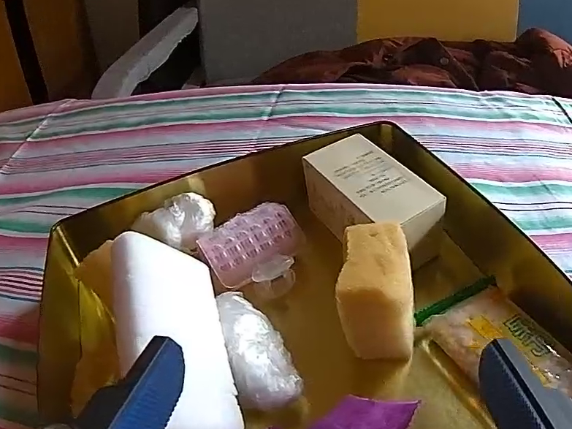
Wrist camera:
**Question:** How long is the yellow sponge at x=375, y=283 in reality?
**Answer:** about 2.9 inches

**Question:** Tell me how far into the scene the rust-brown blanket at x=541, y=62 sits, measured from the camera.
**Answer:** about 29.5 inches

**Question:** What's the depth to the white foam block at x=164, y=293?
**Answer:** about 7.4 inches

